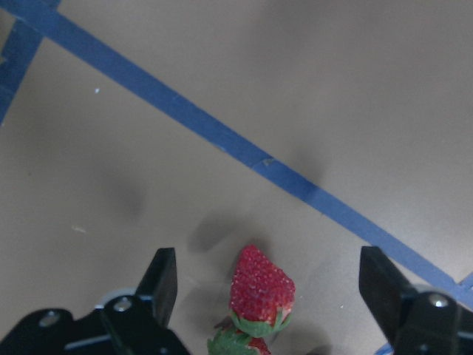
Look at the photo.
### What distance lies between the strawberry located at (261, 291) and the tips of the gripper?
Around 15 millimetres to the strawberry located at (261, 291).

